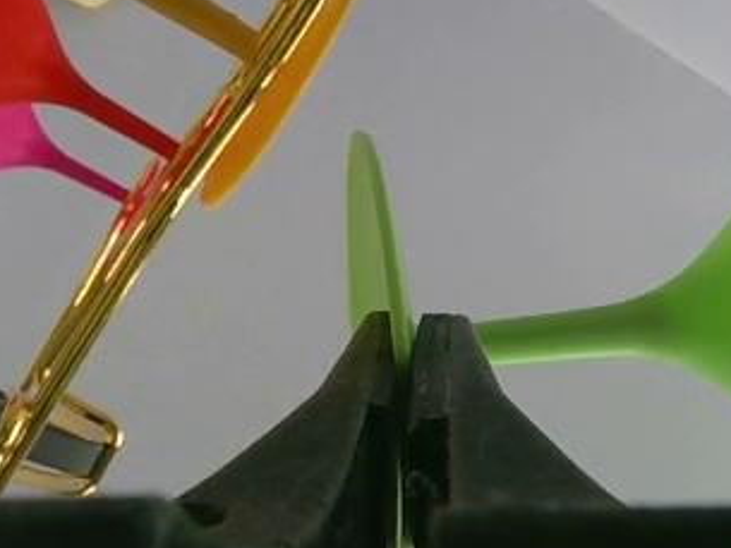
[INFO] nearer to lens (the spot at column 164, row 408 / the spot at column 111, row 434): The spot at column 111, row 434.
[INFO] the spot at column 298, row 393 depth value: 82.6 centimetres.
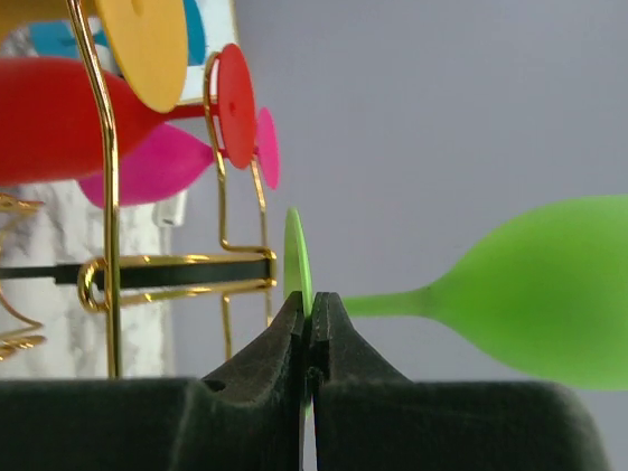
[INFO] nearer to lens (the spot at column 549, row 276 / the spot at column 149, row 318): The spot at column 549, row 276.
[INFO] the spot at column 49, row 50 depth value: 50.6 centimetres.
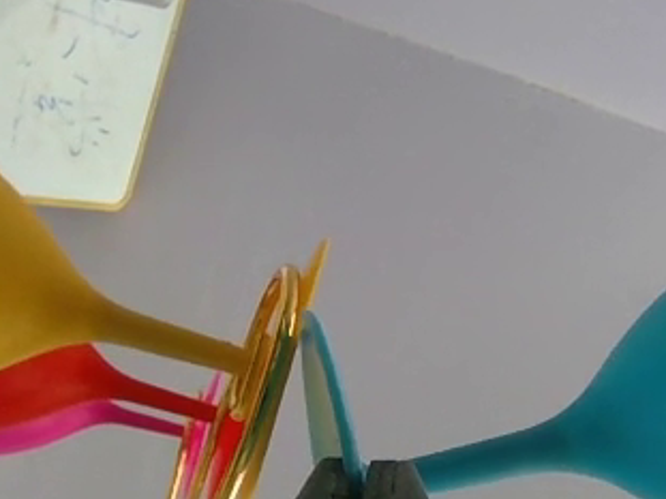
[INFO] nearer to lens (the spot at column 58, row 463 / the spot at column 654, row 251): The spot at column 58, row 463.
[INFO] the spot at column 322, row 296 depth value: 85.4 centimetres.
